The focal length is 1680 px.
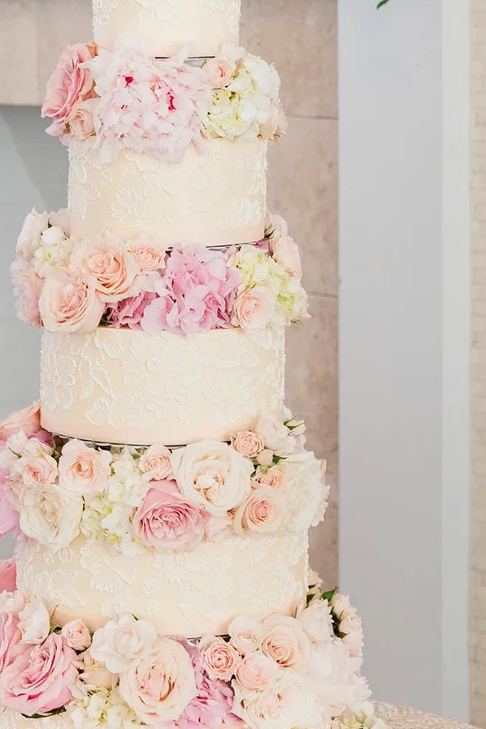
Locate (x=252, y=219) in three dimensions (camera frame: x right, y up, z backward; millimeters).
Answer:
(11, 168, -1947)

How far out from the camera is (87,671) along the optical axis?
6.17ft

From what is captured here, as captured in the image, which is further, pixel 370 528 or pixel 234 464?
pixel 370 528

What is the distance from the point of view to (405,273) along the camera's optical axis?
2986 millimetres

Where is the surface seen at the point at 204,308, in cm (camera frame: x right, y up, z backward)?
(-4, 6, -186)

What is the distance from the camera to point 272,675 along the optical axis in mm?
1872

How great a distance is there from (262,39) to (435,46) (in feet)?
1.39

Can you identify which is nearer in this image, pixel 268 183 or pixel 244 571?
pixel 244 571

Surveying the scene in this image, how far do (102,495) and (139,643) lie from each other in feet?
0.54

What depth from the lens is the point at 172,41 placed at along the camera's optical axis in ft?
6.18

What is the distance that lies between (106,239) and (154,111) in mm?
153

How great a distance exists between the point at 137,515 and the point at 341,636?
0.35 metres

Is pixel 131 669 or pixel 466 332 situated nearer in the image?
pixel 131 669

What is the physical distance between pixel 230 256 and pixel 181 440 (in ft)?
0.71

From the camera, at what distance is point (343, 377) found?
3.09 m

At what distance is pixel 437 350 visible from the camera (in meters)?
2.96

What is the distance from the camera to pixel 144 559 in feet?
6.18

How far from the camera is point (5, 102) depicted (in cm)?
378

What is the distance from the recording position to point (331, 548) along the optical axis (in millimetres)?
3208

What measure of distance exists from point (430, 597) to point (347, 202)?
0.72 m

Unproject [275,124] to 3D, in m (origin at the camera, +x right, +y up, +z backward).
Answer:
(0.04, 0.28, -1.95)
